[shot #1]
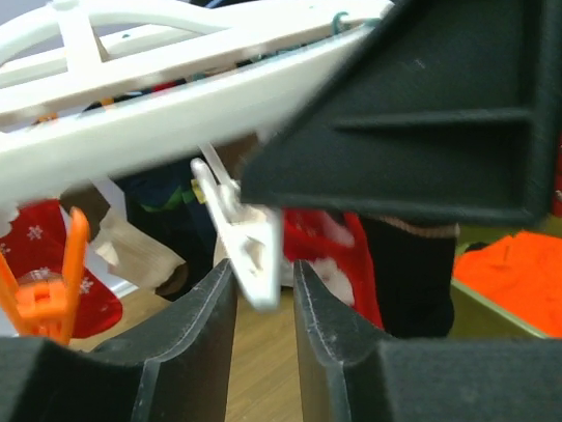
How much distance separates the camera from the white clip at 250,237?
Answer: Approximately 0.135 m.
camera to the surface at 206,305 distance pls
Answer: It's 0.098 m away.
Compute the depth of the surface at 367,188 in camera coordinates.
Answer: 0.109 m.
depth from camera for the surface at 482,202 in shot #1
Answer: 0.097 m.
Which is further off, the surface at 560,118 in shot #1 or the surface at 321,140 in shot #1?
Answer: The surface at 321,140 in shot #1 is deeper.
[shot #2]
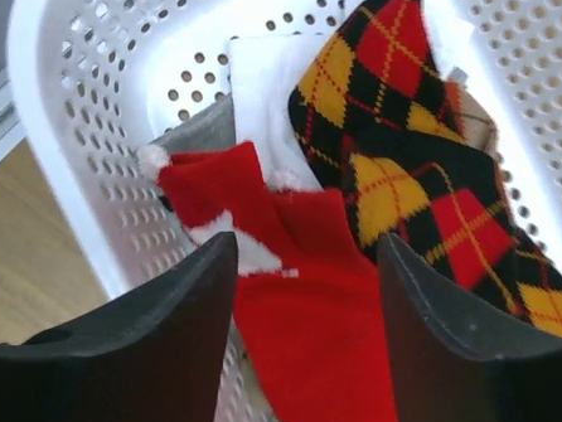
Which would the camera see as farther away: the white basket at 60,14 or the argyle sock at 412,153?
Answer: Looks like the argyle sock.
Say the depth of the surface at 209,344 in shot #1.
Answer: The camera is 0.090 m from the surface at 209,344 in shot #1.
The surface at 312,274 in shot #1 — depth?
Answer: Looks like 0.125 m.
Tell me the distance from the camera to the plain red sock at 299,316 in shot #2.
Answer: Roughly 0.230 m.
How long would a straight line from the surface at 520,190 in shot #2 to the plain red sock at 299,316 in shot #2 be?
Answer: ~0.149 m
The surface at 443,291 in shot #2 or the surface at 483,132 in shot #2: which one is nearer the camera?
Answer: The nearer one is the surface at 443,291 in shot #2.
